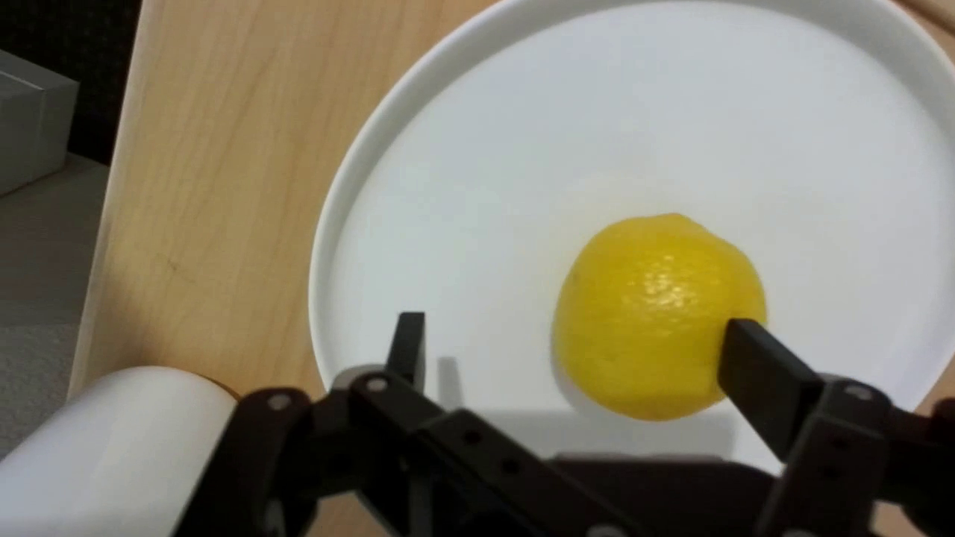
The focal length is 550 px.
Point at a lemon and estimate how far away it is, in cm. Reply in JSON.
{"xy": [661, 282], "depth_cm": 16.5}
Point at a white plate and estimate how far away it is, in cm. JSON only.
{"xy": [750, 114], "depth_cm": 19.1}
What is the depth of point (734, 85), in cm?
18.6
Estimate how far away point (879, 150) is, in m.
0.195
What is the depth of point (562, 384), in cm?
24.0
